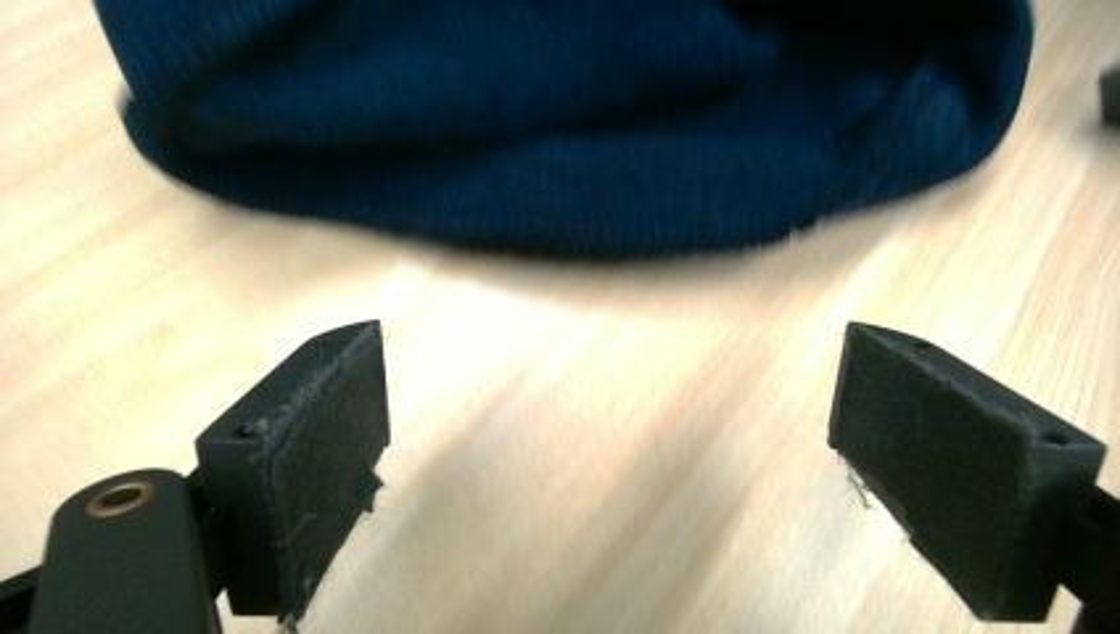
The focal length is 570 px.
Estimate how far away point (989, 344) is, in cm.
13.9
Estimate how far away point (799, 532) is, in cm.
11.7
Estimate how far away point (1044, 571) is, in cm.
6.6
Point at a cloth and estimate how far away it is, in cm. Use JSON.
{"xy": [569, 120], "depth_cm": 15.0}
